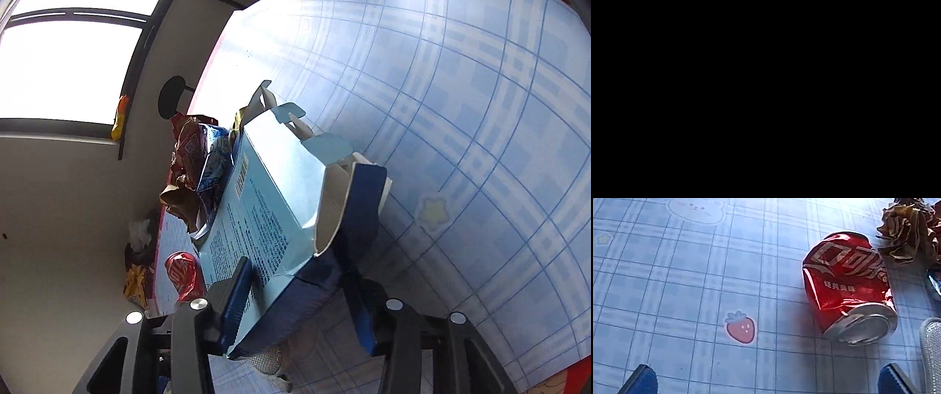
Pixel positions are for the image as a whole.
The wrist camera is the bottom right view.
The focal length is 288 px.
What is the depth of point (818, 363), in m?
0.24
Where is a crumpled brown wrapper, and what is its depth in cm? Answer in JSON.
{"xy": [918, 233], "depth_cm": 30.8}
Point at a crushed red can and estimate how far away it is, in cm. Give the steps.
Location: (846, 284)
Endpoints: (835, 232), (861, 344)
Size in the image = sqrt((861 - 835)^2 + (344 - 232)^2) = 115 px
Real size ≈ 10.8 cm
Depth = focal length * real size / size in the image = 288 * 10.8 / 115 = 27.0 cm
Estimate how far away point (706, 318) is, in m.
0.24
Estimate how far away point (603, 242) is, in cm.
25.7
